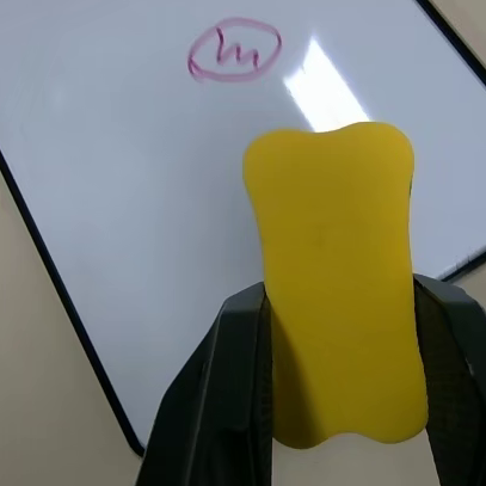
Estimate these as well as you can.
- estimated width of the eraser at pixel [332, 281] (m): 0.028
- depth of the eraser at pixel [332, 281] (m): 0.091
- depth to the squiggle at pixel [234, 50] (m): 0.198
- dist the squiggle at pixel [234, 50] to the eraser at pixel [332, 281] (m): 0.144
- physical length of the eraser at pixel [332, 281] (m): 0.059
